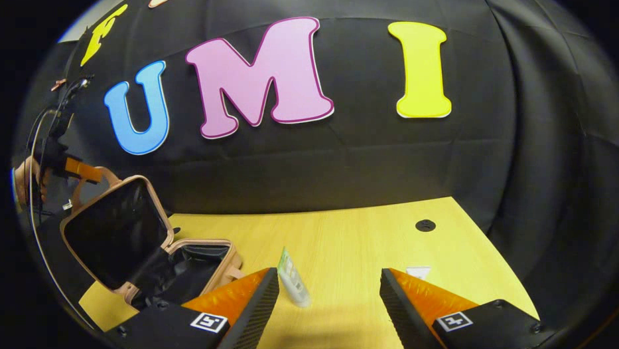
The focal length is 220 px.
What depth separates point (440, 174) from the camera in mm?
551

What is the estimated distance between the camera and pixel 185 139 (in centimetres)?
54.3

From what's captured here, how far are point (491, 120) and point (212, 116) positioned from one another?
811 millimetres

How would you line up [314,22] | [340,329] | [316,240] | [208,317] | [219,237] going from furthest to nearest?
[219,237] > [316,240] > [314,22] > [340,329] > [208,317]

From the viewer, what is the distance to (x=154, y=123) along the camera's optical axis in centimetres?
50.8

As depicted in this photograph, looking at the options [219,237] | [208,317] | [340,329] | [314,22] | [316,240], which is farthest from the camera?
[219,237]

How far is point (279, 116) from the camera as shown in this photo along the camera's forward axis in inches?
19.70

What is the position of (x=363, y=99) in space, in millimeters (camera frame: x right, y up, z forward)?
(128, 205, 470)

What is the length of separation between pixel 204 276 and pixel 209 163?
0.362 m

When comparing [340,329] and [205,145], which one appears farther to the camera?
[205,145]

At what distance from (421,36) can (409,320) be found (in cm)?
61.4

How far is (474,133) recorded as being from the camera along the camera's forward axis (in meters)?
0.476

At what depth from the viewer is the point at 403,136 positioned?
1.662ft

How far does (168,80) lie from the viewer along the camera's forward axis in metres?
0.454

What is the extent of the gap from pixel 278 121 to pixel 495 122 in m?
0.649

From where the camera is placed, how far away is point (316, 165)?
0.570 metres

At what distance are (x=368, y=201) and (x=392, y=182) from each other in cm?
9.8

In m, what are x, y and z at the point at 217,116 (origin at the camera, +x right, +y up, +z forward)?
(-0.243, 0.172, 0.506)

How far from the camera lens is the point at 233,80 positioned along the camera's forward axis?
0.458 m

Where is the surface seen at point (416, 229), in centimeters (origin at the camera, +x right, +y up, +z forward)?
(27.6, -16.3, 48.7)

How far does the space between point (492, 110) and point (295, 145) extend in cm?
60.9

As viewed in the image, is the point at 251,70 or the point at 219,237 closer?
the point at 251,70

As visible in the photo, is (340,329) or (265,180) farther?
(265,180)
